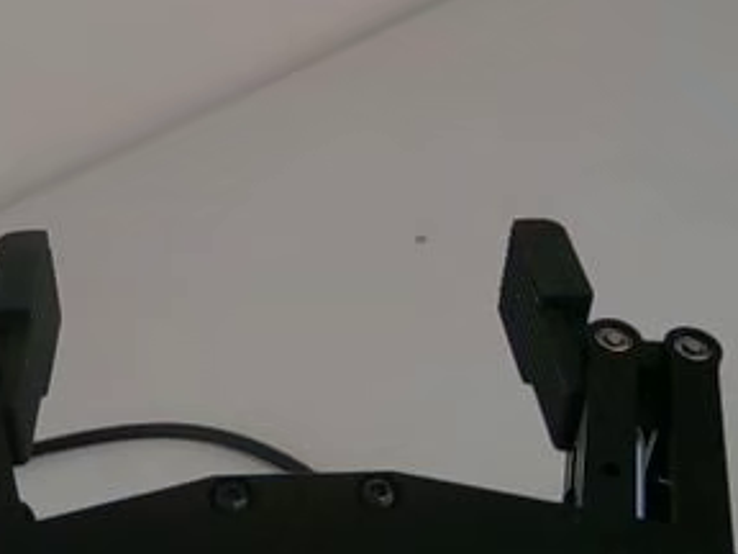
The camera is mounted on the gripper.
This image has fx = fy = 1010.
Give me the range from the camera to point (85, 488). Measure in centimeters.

approx. 36.1 centimetres

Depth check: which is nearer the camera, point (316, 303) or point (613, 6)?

point (316, 303)

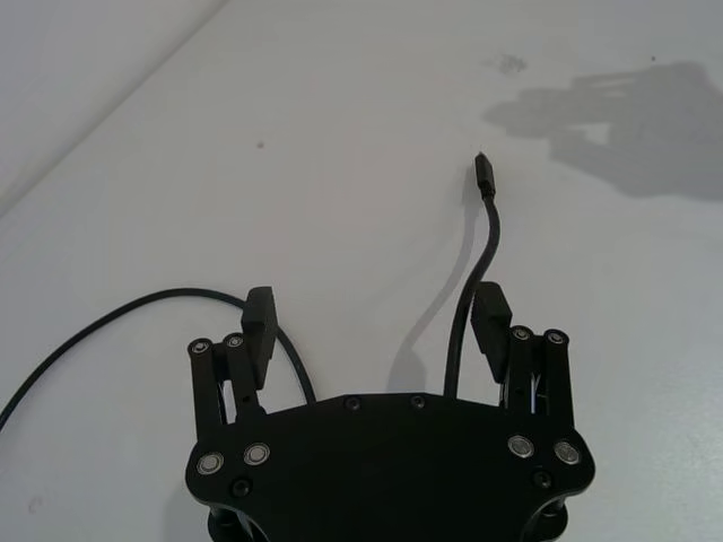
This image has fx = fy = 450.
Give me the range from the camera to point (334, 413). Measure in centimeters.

approx. 10.9 centimetres

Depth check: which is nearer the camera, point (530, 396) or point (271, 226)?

point (530, 396)

